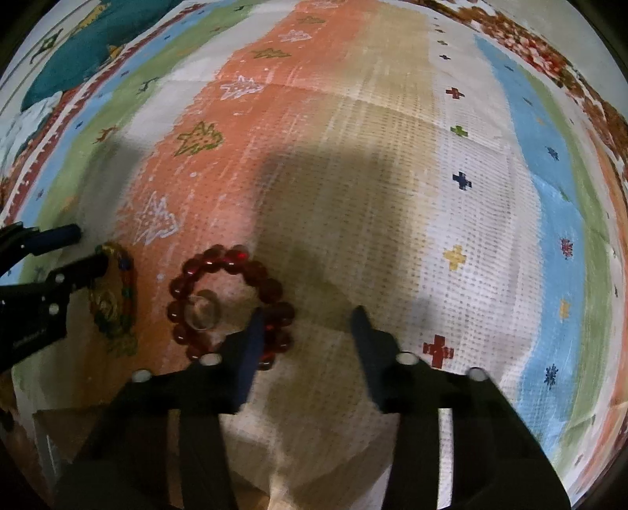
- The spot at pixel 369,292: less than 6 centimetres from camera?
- No.
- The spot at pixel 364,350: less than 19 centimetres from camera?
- Yes.
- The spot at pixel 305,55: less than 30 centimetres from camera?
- Yes.
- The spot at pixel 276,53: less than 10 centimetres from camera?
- No.
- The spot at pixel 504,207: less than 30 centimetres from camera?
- Yes.
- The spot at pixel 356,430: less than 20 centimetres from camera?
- Yes.
